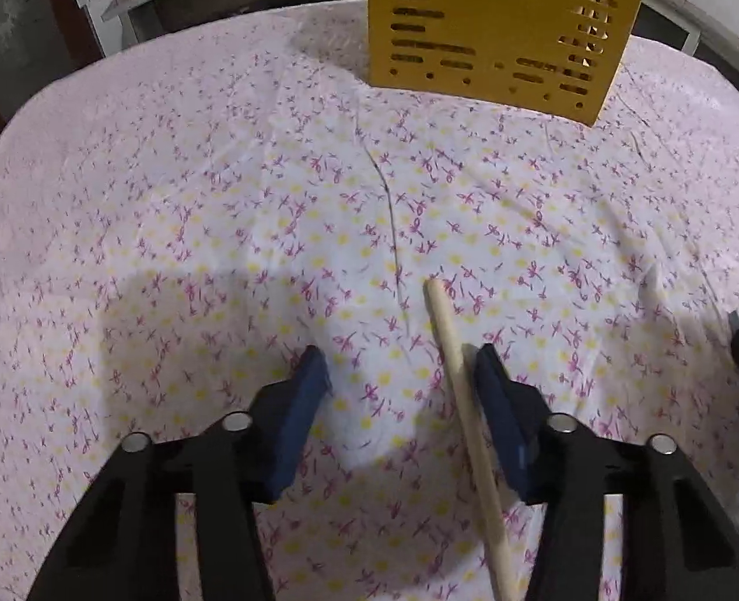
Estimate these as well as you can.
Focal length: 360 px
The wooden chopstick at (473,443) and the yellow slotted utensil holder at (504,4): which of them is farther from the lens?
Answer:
yellow slotted utensil holder
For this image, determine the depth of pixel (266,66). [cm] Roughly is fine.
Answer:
21
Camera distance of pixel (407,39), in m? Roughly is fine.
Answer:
0.16
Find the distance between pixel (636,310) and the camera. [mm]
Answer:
125
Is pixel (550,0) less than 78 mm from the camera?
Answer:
No
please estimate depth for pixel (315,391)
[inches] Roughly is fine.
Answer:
4
